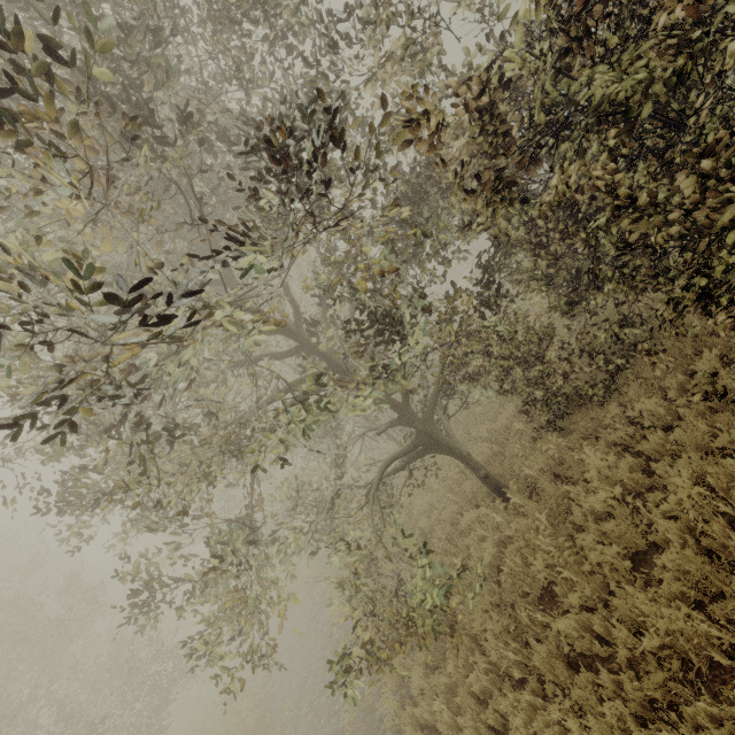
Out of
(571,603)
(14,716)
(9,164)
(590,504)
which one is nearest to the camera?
(571,603)

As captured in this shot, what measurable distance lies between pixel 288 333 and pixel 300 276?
14.5ft

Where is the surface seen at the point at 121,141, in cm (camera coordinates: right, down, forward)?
(-267, -245, 398)

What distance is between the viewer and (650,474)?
5441 mm

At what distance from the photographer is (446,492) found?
965 centimetres

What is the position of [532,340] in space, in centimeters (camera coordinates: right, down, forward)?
(290, -47, 646)

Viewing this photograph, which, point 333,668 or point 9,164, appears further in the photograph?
point 9,164

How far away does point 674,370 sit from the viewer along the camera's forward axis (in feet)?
19.9

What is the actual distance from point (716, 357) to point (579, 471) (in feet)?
8.60

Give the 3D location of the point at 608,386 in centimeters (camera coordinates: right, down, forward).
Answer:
(438, 35, 669)

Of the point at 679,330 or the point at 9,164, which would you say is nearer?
the point at 679,330

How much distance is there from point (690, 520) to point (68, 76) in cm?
962

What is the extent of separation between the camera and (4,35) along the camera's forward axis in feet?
6.25

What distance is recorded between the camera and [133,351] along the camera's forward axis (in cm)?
263

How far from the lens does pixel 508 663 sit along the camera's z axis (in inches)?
203

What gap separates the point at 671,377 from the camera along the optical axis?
19.9 feet

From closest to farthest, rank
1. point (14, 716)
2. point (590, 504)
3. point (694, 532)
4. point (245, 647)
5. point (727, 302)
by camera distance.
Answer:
point (727, 302) → point (694, 532) → point (590, 504) → point (14, 716) → point (245, 647)

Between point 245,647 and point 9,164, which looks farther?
point 245,647

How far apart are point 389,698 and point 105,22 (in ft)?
31.7

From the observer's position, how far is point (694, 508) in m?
4.36

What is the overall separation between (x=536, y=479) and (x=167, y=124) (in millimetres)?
10208

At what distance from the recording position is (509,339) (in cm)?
633
